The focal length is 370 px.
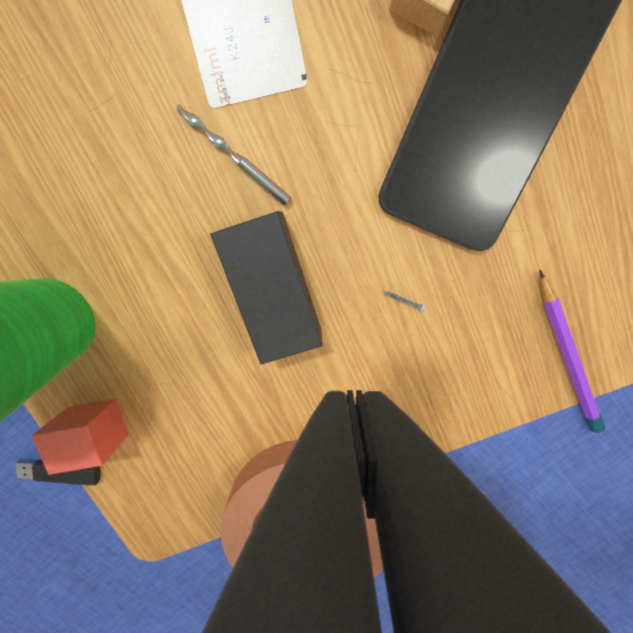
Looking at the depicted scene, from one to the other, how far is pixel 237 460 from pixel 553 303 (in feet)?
0.742

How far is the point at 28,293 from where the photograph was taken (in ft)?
0.621

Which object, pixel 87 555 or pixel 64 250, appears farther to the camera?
pixel 87 555

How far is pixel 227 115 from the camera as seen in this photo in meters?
0.202

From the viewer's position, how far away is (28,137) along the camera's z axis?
20.4cm

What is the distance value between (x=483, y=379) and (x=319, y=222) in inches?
5.77

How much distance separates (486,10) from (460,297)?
0.480 ft

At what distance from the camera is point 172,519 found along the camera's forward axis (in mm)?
271

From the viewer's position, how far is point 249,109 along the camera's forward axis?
0.201 meters

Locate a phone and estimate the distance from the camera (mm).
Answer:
(490, 113), 195 mm

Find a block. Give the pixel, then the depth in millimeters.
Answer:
(80,436), 215 millimeters

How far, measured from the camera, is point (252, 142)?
20.5cm

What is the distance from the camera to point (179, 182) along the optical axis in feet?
0.690

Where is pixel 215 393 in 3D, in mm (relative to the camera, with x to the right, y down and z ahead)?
(-67, 51, 245)

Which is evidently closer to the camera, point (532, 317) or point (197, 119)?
point (197, 119)

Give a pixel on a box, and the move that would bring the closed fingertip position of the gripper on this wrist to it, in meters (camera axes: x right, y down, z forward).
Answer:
(269, 286), offset (-0.036, -0.045, 0.079)

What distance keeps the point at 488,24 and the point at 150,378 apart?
273 mm

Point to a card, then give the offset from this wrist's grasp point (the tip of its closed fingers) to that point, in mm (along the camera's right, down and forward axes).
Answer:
(245, 48), offset (-48, -168, 78)

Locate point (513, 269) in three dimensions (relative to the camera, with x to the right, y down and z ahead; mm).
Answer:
(119, -28, 224)

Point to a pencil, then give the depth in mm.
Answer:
(571, 356), 231 mm

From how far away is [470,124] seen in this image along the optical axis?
0.196 meters

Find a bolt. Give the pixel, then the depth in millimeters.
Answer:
(406, 301), 225 millimeters

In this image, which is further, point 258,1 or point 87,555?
point 87,555
